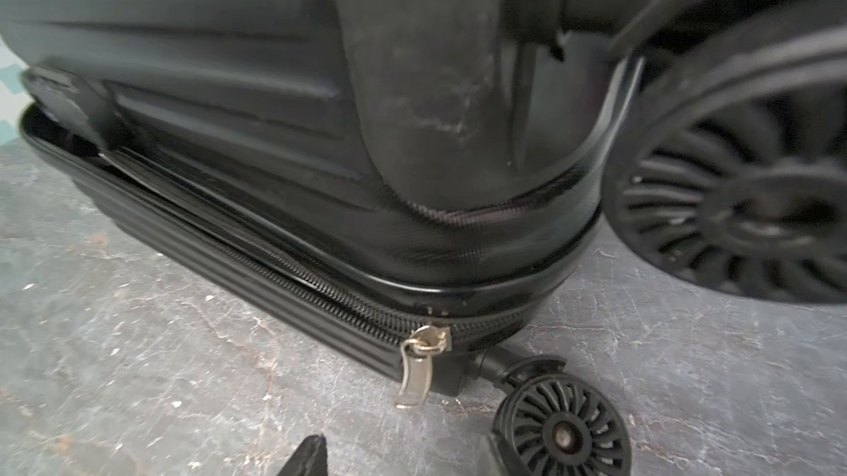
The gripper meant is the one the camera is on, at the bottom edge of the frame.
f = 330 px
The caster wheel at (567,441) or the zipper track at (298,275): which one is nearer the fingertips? The zipper track is the nearer one.
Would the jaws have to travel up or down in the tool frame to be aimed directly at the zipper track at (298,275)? It's up.
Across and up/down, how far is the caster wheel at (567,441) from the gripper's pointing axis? It's 0.075 m to the right and 0.044 m down in the gripper's frame.
